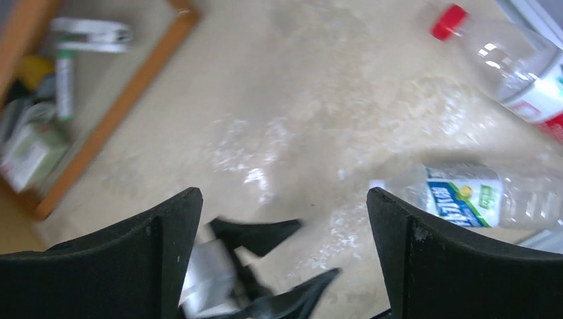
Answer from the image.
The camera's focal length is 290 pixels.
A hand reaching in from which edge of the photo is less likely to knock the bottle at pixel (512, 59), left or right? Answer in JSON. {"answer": "left"}
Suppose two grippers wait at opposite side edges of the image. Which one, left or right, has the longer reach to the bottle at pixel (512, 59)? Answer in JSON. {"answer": "left"}
